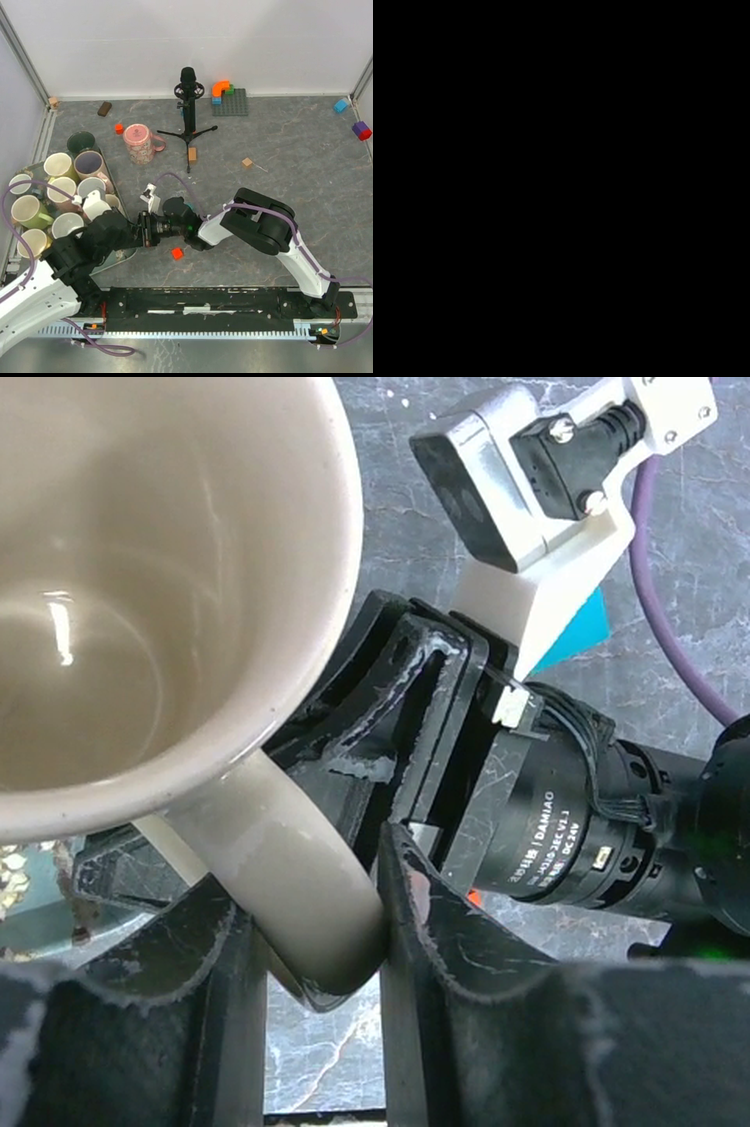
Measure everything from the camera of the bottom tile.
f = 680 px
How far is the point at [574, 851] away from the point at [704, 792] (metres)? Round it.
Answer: I get 0.04 m.
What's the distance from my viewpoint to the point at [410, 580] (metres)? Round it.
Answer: Around 0.28 m.
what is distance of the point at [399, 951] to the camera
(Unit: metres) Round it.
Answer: Roughly 0.09 m from the viewpoint.
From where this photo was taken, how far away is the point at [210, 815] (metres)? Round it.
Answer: Approximately 0.10 m.
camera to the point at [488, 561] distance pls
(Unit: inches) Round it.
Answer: I'd estimate 8 in.
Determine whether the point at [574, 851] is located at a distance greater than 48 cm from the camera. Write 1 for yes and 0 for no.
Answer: 0
